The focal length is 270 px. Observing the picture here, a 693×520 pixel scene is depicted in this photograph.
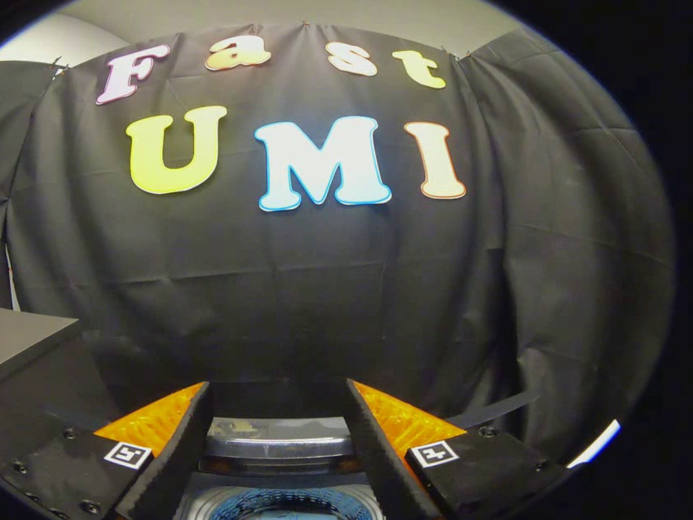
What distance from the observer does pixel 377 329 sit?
0.786m

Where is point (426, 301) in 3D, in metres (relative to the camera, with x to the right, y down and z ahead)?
(0.254, 0.141, 0.821)

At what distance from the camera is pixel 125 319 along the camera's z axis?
0.584 metres

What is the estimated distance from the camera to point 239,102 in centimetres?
66.1

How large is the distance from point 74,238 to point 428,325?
45.23 inches

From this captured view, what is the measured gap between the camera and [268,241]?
27.33 inches

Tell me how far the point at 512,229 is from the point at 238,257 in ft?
2.807

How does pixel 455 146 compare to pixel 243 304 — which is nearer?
pixel 243 304

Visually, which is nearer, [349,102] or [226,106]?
[226,106]

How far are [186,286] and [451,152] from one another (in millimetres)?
962

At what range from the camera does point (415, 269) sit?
0.800 m

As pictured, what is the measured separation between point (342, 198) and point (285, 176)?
16.5 cm

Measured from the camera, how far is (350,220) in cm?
73.8

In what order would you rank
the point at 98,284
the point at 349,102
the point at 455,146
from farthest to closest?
the point at 455,146, the point at 349,102, the point at 98,284

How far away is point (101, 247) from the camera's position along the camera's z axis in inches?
21.49

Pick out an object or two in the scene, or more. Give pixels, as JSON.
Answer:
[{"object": "thin dark strip", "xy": [497, 411]}]

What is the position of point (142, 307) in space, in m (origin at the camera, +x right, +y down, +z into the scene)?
(-0.572, 0.149, 0.606)

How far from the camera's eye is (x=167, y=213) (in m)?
0.622
